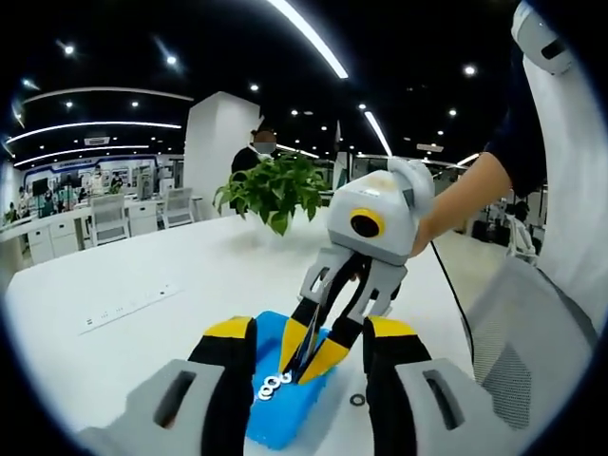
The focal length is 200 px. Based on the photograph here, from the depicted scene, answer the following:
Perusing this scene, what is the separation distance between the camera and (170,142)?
4174 millimetres

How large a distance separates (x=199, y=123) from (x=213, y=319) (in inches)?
146.63

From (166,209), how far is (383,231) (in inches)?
113.19

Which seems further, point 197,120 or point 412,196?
point 197,120

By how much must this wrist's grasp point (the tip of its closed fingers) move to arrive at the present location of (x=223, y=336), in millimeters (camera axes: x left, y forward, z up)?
(44, -36, 7)

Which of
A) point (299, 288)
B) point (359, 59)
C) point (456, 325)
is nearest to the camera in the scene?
point (456, 325)

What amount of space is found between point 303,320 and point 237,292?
0.959 ft

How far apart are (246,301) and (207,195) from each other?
3.05m

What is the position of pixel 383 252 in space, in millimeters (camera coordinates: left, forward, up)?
(-61, 154, -19)

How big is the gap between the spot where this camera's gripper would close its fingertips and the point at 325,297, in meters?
0.05

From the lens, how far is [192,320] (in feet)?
0.92

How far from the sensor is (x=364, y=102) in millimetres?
3409

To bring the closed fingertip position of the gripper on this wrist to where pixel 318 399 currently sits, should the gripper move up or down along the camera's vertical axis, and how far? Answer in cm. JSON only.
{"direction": "down", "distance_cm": 13.9}

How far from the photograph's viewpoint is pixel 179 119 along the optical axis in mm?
3484

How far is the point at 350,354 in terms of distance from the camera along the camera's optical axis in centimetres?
24.4

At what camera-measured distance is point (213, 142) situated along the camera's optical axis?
2.76 metres

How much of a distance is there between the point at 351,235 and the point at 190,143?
394.6 centimetres

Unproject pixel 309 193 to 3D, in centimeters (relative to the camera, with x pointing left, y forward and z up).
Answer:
(-0.3, 63.8, 11.3)

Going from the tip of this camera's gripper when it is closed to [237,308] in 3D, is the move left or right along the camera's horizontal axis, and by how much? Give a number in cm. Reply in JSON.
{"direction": "left", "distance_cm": 13.8}

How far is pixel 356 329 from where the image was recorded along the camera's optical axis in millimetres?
138

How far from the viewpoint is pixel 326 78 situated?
8.928 ft

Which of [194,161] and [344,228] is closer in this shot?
[344,228]

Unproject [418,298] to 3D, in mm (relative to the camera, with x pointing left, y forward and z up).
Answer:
(-249, 385, -159)

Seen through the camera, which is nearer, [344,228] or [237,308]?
[344,228]

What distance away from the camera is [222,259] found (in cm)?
55.4

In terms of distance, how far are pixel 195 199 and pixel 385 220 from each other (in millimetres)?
2971

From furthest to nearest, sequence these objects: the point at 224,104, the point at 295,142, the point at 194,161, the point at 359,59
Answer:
the point at 295,142 > the point at 194,161 > the point at 224,104 > the point at 359,59
